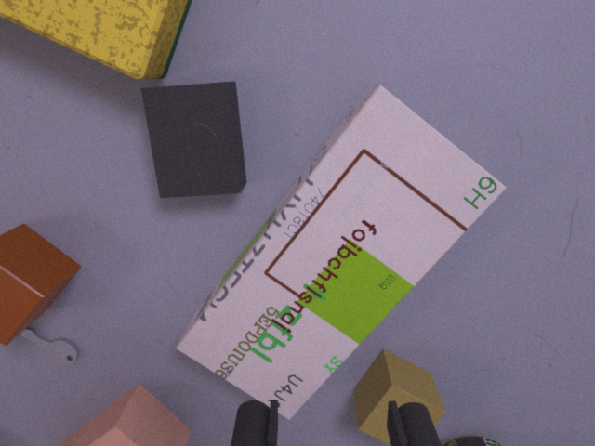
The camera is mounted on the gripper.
the key at <55, 347> range from camera	11.0 inches
distance between the spot at pixel <401, 283> and the key at <55, 347>	8.5 inches
the box at <338, 253> ↔ the block at <195, 138> distance	3.5 inches
